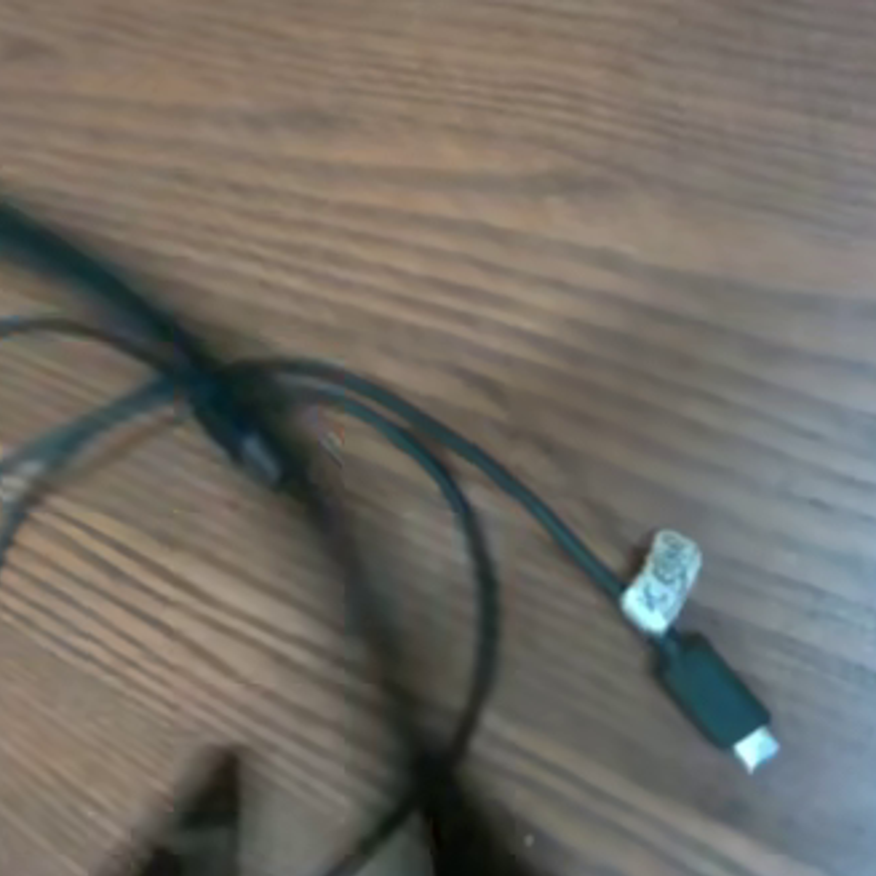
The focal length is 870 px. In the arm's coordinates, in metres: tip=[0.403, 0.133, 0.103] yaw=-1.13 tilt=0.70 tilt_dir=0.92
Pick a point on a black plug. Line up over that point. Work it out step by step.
Black plug: at (717, 709)
Where the gripper would land: (515, 703)
Offset right in the picture ≈ 0.041 m
Offset up in the picture ≈ 0.000 m
Picture right, in the arm's axes = (cos(yaw), sin(yaw)) = (cos(-1.13), sin(-1.13)) = (0.427, -0.904)
Picture up, in the arm's axes = (-sin(yaw), cos(yaw)) = (0.904, 0.427)
Move = offset right × picture right + offset up × picture up = 0.041 × (0.427, -0.904) + 0.000 × (0.904, 0.427) = (0.018, -0.037) m
Goal = tip + move = (0.403, 0.133) + (0.018, -0.037) = (0.421, 0.096) m
Distance to move = √(0.018² + (-0.037)²) = 0.041 m
Lined up before the move (within 0.02 m)? 0.041 ≥ 0.02, so no
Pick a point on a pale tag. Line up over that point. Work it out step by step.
Pale tag: at (661, 578)
Where the gripper would land: (515, 703)
Offset right in the picture ≈ 0.032 m
Offset up in the picture ≈ 0.027 m
Picture right, in the arm's axes = (cos(yaw), sin(yaw)) = (cos(-1.13), sin(-1.13)) = (0.427, -0.904)
Picture up, in the arm's axes = (-sin(yaw), cos(yaw)) = (0.904, 0.427)
Move = offset right × picture right + offset up × picture up = 0.032 × (0.427, -0.904) + 0.027 × (0.904, 0.427) = (0.038, -0.017) m
Goal = tip + move = (0.403, 0.133) + (0.038, -0.017) = (0.441, 0.116) m
Distance to move = √(0.038² + (-0.017)²) = 0.042 m
Lined up before the move (within 0.02 m)? 0.042 ≥ 0.02, so no
